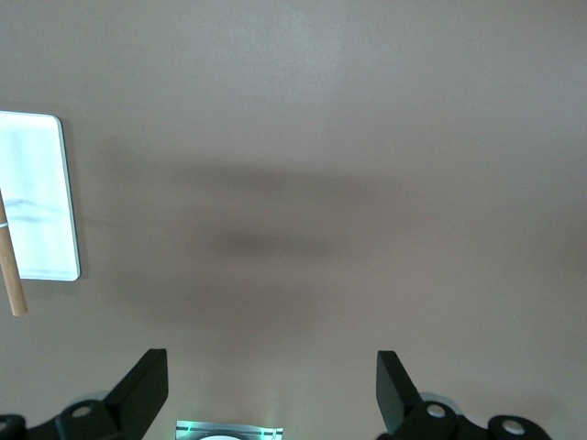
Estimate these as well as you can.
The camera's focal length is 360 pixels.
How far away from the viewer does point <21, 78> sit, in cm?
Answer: Approx. 44.3 centimetres.
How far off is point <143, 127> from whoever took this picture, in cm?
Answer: Approx. 46.9 centimetres.
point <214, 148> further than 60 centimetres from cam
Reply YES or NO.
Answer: NO.
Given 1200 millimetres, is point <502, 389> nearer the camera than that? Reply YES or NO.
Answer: YES.
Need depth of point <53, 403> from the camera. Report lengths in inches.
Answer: Approx. 24.3 inches.
